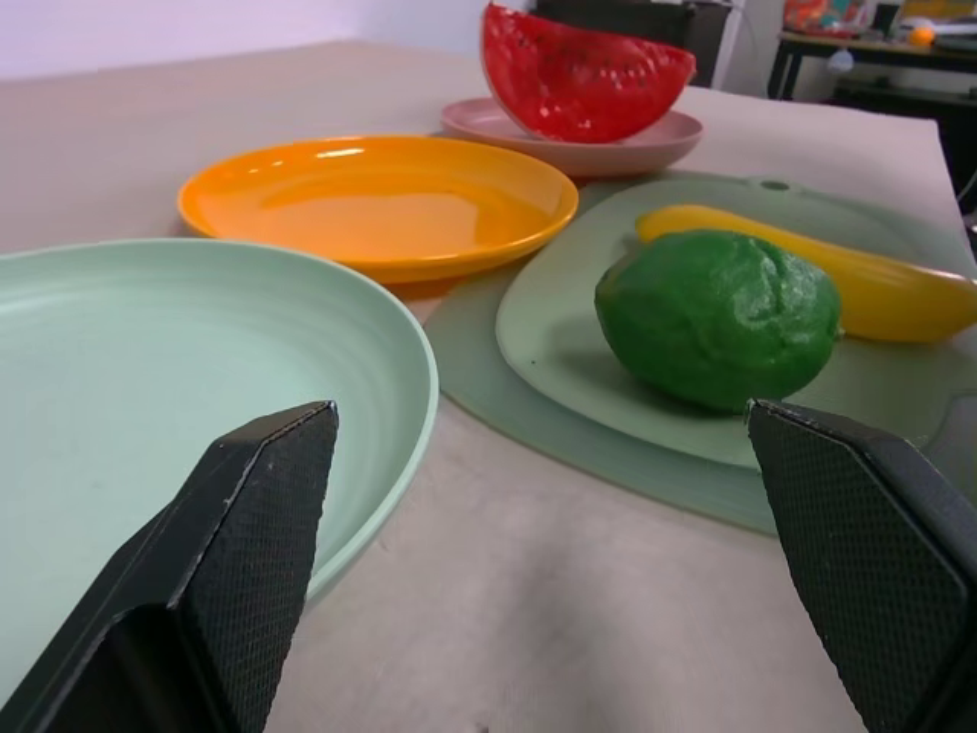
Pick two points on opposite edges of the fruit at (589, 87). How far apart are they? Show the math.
Real span ~ 12.6 cm
Edge pixels: (483, 62), (670, 107)
Apparent span = sqrt((670 - 483)**2 + (107 - 62)**2) = 192 px
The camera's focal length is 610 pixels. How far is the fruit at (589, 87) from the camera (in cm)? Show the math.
Depth = focal length * real span / apparent span = 610 * 12.6 / 192 = 40.0 cm
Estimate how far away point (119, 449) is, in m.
0.161
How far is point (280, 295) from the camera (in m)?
0.218
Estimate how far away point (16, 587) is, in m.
0.125
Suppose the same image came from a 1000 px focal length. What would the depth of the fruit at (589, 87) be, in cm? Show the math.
Depth = focal length * real span / apparent span = 1000 * 12.6 / 192 = 65.6 cm
